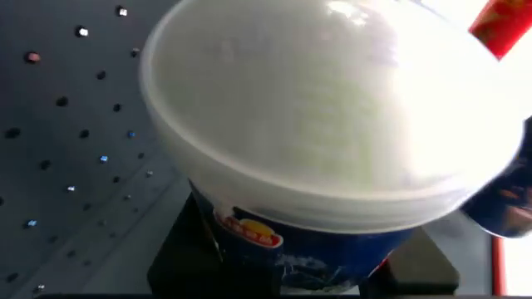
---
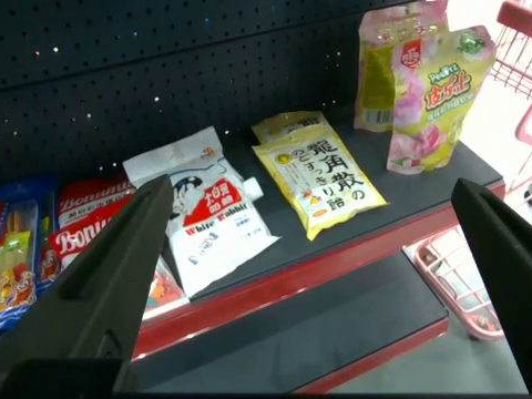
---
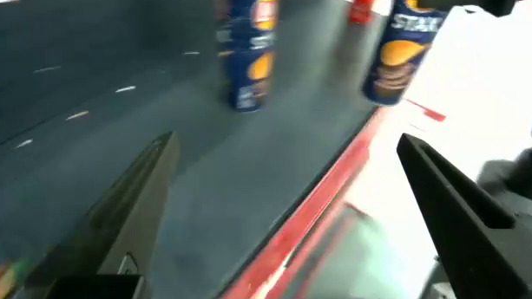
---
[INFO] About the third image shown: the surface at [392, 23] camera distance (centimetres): 37.3
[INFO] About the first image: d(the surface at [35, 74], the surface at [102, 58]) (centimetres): 3.6
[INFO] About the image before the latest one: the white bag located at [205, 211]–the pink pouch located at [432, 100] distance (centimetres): 34.8
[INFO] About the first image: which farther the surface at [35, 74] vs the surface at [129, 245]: surface at [129, 245]
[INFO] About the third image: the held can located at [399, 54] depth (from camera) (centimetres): 38.9
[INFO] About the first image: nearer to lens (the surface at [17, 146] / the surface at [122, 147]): surface at [17, 146]
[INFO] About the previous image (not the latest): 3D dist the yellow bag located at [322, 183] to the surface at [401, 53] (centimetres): 20.2
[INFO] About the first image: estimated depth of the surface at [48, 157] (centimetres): 15.1
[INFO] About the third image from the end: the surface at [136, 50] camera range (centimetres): 17.4
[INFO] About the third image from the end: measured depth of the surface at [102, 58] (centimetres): 15.5
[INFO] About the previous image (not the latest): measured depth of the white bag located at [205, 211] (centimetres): 49.1
